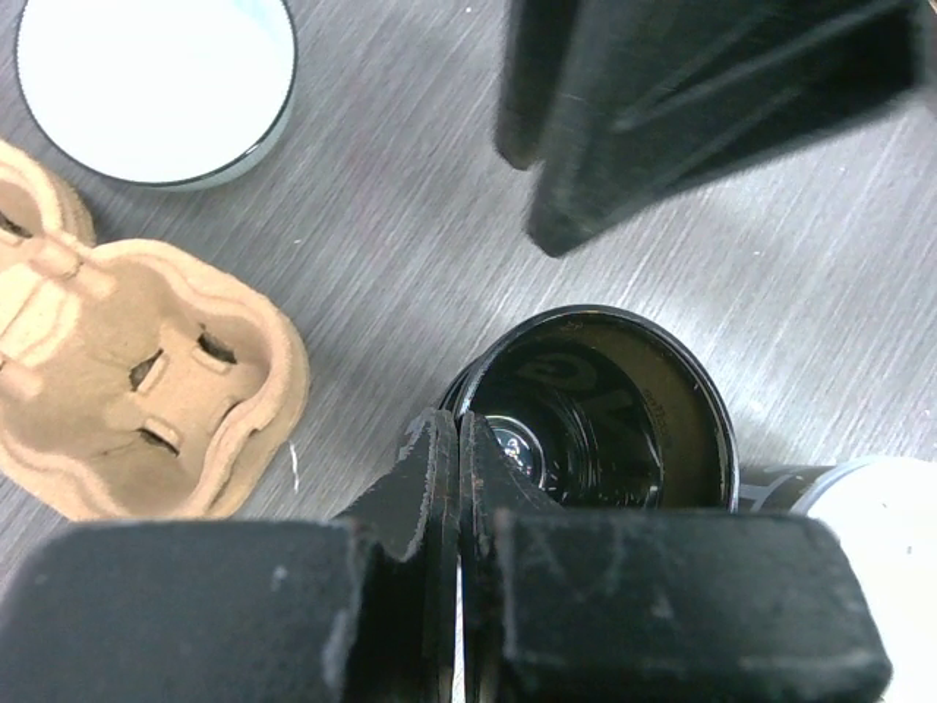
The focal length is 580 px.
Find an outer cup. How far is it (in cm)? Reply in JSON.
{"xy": [600, 406], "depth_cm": 21.0}
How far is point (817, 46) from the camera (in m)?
0.099
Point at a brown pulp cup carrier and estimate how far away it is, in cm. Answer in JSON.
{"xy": [154, 377], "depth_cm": 25.2}
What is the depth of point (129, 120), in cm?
25.5
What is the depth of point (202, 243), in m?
0.288
